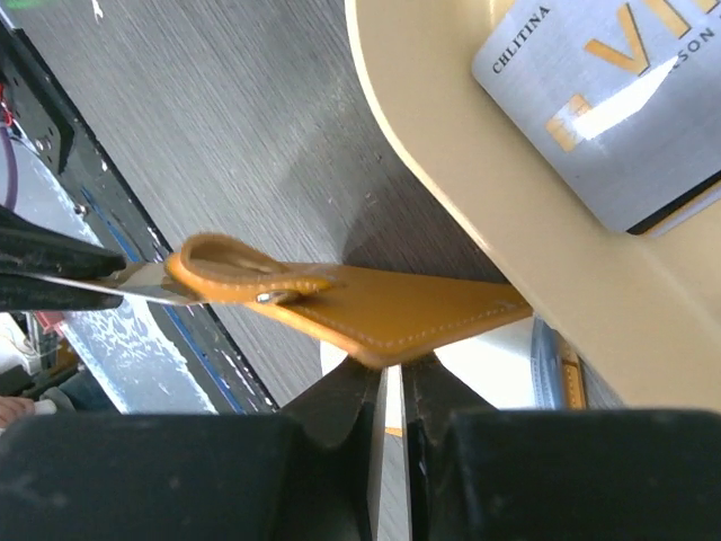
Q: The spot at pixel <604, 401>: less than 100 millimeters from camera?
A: No
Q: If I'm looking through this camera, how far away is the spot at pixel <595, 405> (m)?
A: About 0.151 meters
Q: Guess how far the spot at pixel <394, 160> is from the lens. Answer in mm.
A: About 163 millimeters
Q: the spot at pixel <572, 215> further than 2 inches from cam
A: Yes
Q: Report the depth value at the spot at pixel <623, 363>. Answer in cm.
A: About 9.4 centimeters
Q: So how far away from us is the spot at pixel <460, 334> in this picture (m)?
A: About 0.114 meters
